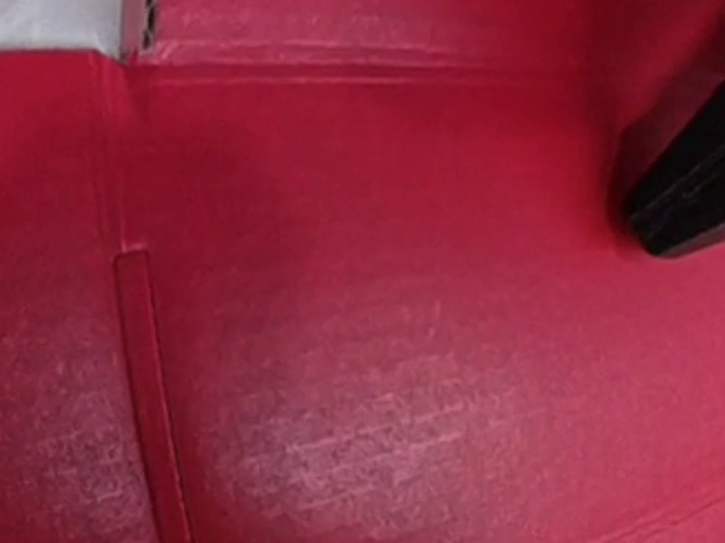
What's the depth of the point at x=322, y=375 in this frame (centimetres)? Roughly is fine. Digits only.
=> 10
What's the depth of the point at x=249, y=1 in this frame (centimetres)? Roughly is fine. Digits only.
=> 9
What's the depth of the point at x=293, y=404 in this frame (centimetres)? Roughly is fine. Digits only.
=> 9
What's the depth of the point at x=708, y=464 in this frame (centimetres)? Roughly is fine. Digits only.
=> 13
What's the depth of the point at x=424, y=322 in this frame (centimetres)? Roughly is fine. Digits only.
=> 10
